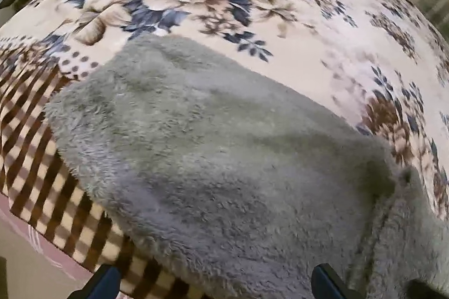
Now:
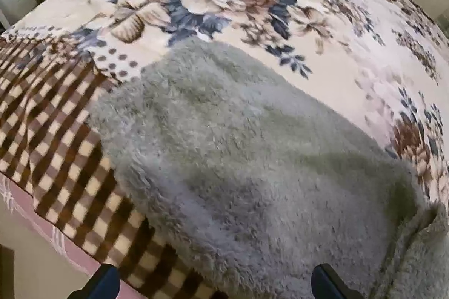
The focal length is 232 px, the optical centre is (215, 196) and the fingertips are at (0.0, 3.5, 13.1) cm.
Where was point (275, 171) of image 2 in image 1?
[226, 153]
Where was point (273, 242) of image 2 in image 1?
[226, 225]
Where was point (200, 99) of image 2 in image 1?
[145, 89]
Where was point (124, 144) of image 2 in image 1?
[71, 138]
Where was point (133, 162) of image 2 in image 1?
[78, 153]
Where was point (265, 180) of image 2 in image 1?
[215, 163]
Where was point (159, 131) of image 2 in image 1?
[107, 124]
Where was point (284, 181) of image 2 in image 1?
[236, 162]
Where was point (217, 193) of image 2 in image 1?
[164, 178]
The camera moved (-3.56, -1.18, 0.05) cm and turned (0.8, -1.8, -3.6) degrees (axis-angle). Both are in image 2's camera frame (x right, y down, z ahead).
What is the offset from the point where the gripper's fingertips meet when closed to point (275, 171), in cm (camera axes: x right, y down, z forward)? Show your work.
Same point in image 1: (226, 153)
Lens distortion: small
Corrected for the turn = (226, 153) rotated by (-0.8, 1.8, 3.6) degrees = (236, 157)
Shift in x = 236 - 275 = -39 px
Pixels from centre = 236 - 215 = 21 px
Depth = (focal length × move right - pixels from centre × move ahead) / shift = (232 × (-3.56) - 21 × 0.05) / (-39) = (-825.92 - 1.05) / (-39) = -826.97 / (-39) = 21.2 cm
Right of the camera ≈ 5.7 cm
Down from the camera ≈ -2.3 cm
Offset = (right, down, depth) - fingertips = (5.7, -2.3, 21.2) - (0.0, 3.5, 13.1) = (5.7, -5.8, 8.1) cm
Between the fingers? no
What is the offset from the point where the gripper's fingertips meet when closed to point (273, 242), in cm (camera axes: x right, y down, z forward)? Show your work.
Same point in image 1: (226, 225)
Lens distortion: small
Corrected for the turn = (226, 225) rotated by (-0.8, 1.8, 3.6) degrees = (231, 229)
Shift in x = 231 - 273 = -42 px
Pixels from centre = 231 - 215 = 16 px
Depth = (focal length × move right - pixels from centre × move ahead) / shift = (232 × (-3.56) - 16 × 0.05) / (-42) = (-825.92 - 0.8) / (-42) = -826.72 / (-42) = 19.7 cm
Right of the camera ≈ 5.1 cm
Down from the camera ≈ 4.1 cm
Offset = (right, down, depth) - fingertips = (5.1, 4.1, 19.7) - (0.0, 3.5, 13.1) = (5.1, 0.6, 6.6) cm
Between the fingers? no
